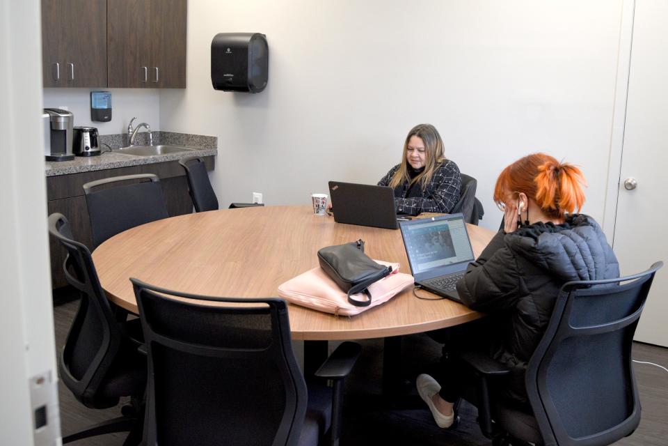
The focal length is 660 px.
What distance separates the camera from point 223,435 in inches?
69.6

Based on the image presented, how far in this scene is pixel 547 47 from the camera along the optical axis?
388cm

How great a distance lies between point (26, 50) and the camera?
700mm

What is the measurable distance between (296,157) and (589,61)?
2.17 metres

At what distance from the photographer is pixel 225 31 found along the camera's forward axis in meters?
5.07

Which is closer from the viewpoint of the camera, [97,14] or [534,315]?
[534,315]

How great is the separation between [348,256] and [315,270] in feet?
0.44

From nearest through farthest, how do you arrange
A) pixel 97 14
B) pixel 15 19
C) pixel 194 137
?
pixel 15 19 → pixel 97 14 → pixel 194 137

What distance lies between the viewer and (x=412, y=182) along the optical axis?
3.82m

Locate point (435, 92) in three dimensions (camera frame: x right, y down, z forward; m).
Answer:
(0.66, -0.85, 4.30)

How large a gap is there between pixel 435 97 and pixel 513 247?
251cm

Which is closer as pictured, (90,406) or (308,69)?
(90,406)

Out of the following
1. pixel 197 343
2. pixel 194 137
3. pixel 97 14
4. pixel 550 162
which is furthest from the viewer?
pixel 194 137

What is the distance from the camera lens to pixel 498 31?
13.2ft

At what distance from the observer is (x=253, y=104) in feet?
16.6

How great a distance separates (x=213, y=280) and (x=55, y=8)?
276 centimetres

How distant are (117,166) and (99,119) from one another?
71 cm

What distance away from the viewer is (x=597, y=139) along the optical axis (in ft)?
12.5

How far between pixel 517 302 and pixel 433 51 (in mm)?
2635

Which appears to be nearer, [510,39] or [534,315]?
[534,315]

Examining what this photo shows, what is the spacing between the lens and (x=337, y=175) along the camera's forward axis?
4801mm

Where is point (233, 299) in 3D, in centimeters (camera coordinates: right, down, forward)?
(-26, 20, 171)

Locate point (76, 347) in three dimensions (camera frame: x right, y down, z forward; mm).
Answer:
(-900, 435, 2299)
